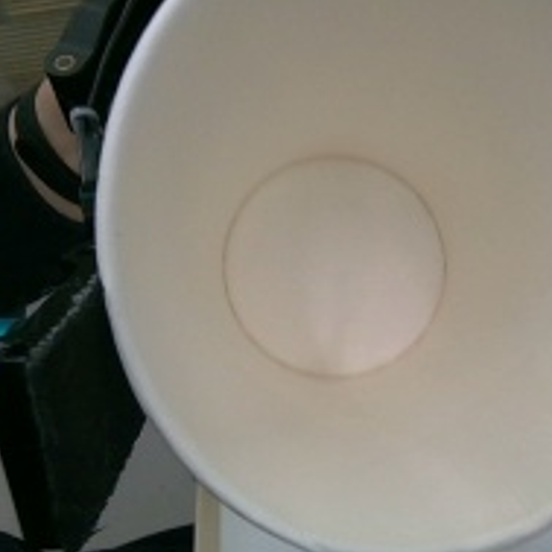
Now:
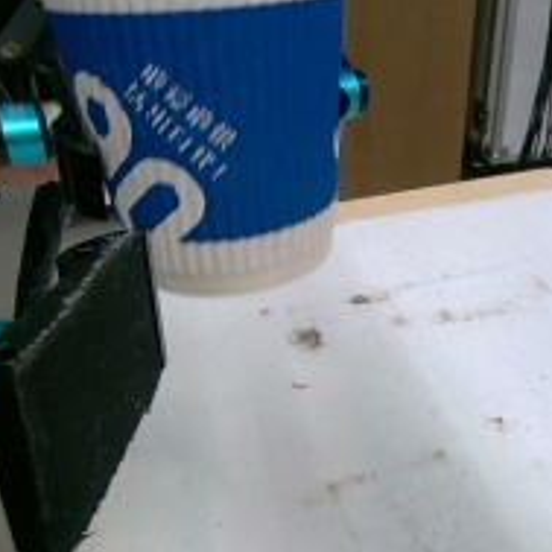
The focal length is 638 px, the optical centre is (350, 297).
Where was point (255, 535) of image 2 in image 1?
[401, 536]
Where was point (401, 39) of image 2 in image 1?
hidden
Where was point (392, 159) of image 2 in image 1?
hidden
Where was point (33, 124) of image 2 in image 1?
moved
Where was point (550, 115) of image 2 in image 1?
out of view
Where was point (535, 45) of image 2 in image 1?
out of view
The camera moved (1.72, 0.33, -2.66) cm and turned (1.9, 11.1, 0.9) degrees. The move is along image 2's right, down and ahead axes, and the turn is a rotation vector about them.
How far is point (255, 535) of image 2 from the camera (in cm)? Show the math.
Match in image 1: (401, 536)
Lens distortion: small
With the camera's turn undone = (401, 536) rotated by (-1.9, -11.1, -0.9) degrees = (281, 561)
Shift in x = 281 - 255 = 26 px
Pixels from centre = 281 - 350 = -69 px
Depth = (focal length * move right - pixels from centre * move ahead) / shift = (638 * 1.72 - (-69) * (-2.66)) / 26 = (1097.36 - 183.54) / 26 = 913.82 / 26 = 35.1 cm
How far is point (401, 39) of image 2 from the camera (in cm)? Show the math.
Match in image 1: hidden, so can't triangulate
Depth by eye ~ 198.3 cm
